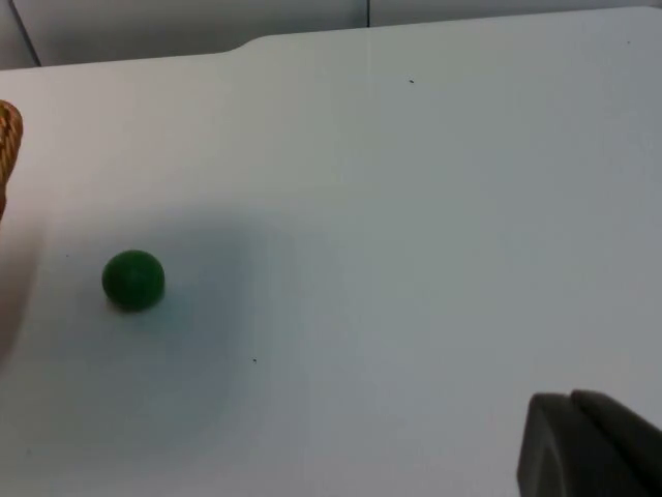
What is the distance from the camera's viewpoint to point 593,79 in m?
0.649

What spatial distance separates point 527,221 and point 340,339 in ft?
0.627

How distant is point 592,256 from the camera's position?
1.607ft

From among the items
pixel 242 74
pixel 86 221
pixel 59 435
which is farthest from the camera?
pixel 242 74

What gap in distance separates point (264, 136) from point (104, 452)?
0.331 m

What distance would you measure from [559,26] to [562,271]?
1.222ft

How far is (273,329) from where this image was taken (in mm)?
456

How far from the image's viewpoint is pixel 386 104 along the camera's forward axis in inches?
25.01

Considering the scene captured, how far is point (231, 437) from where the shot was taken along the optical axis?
40.1 centimetres

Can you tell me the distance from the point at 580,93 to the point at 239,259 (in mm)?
385

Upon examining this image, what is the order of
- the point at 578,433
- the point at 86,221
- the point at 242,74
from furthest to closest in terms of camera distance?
the point at 242,74
the point at 86,221
the point at 578,433

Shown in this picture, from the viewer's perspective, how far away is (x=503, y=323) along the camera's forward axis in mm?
451

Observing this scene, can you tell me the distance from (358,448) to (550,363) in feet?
0.471

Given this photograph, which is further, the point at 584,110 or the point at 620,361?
the point at 584,110

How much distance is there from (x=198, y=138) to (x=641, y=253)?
1.324ft

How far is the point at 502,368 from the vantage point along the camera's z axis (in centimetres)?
42.6

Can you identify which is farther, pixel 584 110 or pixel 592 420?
pixel 584 110

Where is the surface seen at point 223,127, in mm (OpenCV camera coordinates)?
(-104, -136, 622)

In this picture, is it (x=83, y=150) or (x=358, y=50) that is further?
(x=358, y=50)

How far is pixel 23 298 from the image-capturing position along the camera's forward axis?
0.486m

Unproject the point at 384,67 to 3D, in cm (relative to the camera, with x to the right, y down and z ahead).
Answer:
(5.8, -21.3, 67.8)

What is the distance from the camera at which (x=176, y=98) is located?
0.657 m

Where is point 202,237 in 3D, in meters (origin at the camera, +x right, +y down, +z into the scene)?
(-0.106, -0.024, 0.522)
